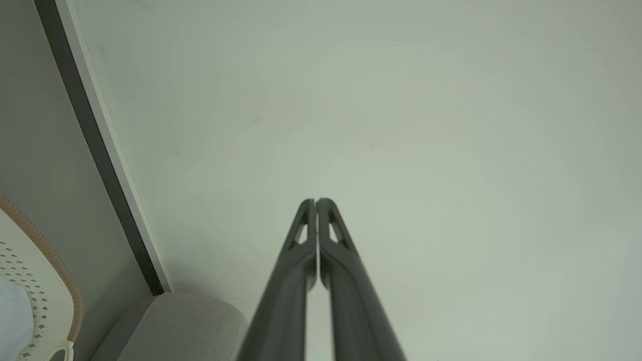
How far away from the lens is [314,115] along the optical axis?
0.555 metres

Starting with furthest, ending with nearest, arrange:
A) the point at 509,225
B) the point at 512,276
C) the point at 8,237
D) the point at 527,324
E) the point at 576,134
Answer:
the point at 527,324
the point at 512,276
the point at 509,225
the point at 576,134
the point at 8,237

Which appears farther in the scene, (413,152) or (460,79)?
(413,152)

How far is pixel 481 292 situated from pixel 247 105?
0.826 meters

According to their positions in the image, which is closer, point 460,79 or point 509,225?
point 460,79

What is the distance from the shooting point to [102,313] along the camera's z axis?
0.614m

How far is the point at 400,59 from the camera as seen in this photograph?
50.6 centimetres

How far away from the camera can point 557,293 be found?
79.8cm

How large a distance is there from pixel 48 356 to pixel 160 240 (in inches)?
15.02

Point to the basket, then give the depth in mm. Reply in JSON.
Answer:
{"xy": [16, 258], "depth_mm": 337}

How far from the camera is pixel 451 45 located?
495 mm

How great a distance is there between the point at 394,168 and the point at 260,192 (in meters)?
0.309

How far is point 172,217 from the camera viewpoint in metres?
0.679

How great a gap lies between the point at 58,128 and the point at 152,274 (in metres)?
0.459

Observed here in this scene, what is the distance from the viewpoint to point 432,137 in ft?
1.905

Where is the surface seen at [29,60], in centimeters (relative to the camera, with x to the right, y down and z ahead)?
(-50.9, -21.1, 44.1)

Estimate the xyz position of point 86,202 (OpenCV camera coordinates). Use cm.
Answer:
(-51.6, 4.7, 57.6)

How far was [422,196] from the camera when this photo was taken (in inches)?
25.62
